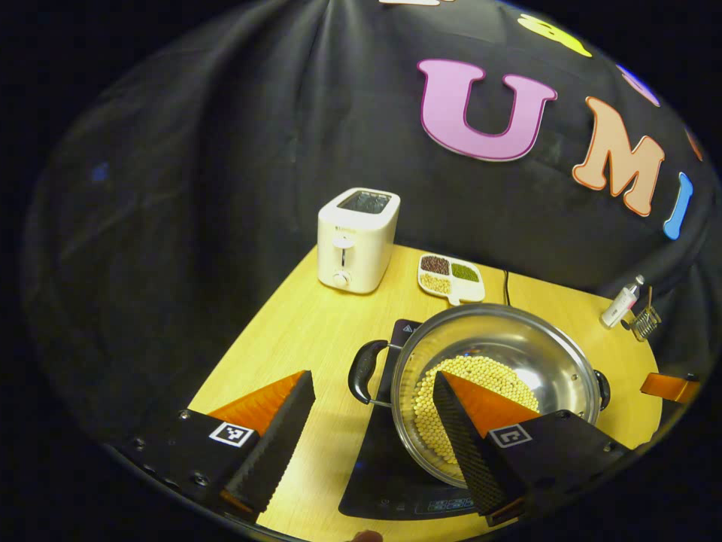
Query: From where this photo was taken, how far away is the toaster located at (356, 239)?
Result: 37.6cm
Query: From where this photo was taken, how far away is the spot at (426, 211)?
Result: 58.5cm
Query: From where this photo was taken, how far away is the spot at (289, 164)?
Result: 60.3cm
Query: From where this photo was taken, how far away is the spot at (346, 247)?
Result: 38.0cm
Query: From where this photo was taken, how far away is the spot at (283, 195)?
Result: 64.5cm
